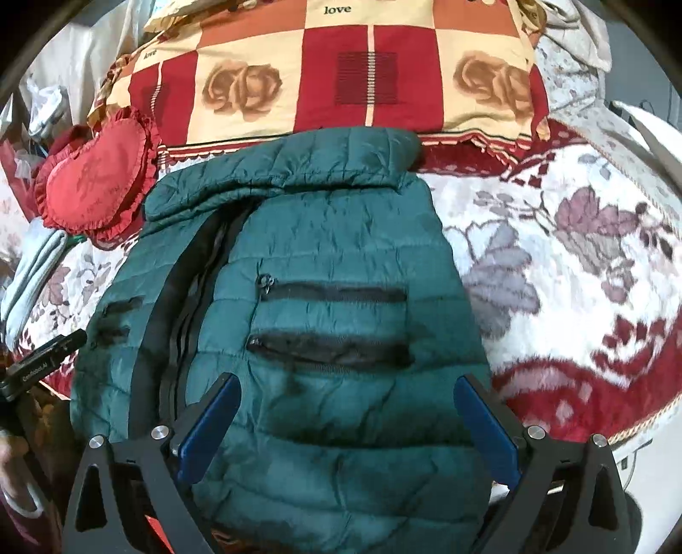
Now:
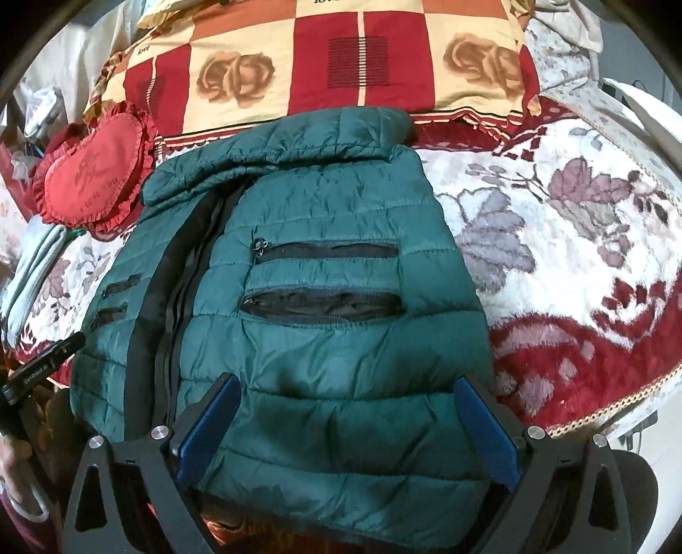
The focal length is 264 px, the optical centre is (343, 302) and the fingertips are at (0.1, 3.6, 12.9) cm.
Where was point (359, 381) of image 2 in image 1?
[366, 431]
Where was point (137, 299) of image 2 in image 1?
[139, 325]
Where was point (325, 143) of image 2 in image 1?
[332, 168]
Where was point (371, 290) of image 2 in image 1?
[379, 340]
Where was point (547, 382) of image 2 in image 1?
[544, 424]
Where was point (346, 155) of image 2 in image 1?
[354, 182]
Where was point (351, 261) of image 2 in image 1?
[360, 307]
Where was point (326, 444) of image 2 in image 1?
[332, 486]
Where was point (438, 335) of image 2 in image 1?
[443, 389]
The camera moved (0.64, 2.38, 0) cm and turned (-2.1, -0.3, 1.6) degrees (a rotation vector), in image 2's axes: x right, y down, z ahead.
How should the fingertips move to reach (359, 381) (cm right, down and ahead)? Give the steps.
Same point in image 1: (366, 431)
Lens distortion: too large to triangulate
Depth by eye ~ 13.5 cm
Right of the camera ~ 0.9 cm
Down from the camera ~ 4.2 cm
From the fingertips = (right, down, depth) - fingertips = (0.9, 4.2, 13.5) - (0.1, 3.6, 12.9) = (0.8, 0.6, 0.6) cm
Between the fingers? yes
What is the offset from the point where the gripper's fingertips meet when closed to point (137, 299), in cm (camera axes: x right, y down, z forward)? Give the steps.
Same point in image 1: (139, 325)
Lens distortion: too large to triangulate
Depth by eye ~ 20.1 cm
Right of the camera ~ -20.3 cm
Down from the camera ~ -0.3 cm
From the fingertips = (right, down, depth) - fingertips = (-20.3, -0.3, 20.1) - (0.1, 3.6, 12.9) = (-20.4, -3.9, 7.2) cm
Between the fingers? no
